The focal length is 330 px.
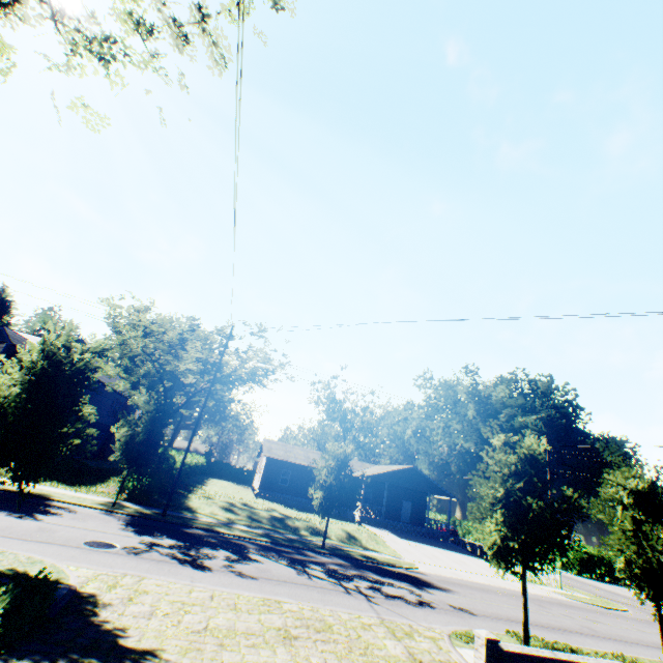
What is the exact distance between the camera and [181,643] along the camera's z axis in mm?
6699

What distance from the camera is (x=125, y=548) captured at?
11977mm

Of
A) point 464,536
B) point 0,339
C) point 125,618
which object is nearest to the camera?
point 125,618

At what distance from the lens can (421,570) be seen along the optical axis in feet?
67.5

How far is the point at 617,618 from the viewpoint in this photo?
769 inches

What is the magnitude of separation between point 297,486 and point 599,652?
95.1 feet

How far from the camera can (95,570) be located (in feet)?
31.1

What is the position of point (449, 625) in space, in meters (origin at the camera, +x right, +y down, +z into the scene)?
(4.15, 10.37, 11.70)

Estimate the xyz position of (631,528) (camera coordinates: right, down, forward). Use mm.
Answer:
(12305, 8097, 13602)

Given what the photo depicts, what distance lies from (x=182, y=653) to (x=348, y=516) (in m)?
33.0

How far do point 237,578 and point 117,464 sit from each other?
99.9 feet

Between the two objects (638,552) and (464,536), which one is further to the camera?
(464,536)

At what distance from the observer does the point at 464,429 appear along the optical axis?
76.8 meters

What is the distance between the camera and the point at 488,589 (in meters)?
19.3

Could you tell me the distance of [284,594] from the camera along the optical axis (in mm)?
11031

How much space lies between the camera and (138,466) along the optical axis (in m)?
19.2

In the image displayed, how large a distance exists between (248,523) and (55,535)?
13.3m

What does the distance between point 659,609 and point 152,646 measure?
17.7 meters

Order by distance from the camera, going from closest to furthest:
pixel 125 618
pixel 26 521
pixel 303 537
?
1. pixel 125 618
2. pixel 26 521
3. pixel 303 537

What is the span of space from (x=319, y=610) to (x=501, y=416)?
249 feet

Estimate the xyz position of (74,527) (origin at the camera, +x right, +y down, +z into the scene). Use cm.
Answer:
(-1013, 773, 1305)

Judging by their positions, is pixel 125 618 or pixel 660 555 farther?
pixel 660 555

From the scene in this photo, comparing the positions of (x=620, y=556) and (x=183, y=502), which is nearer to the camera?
(x=620, y=556)
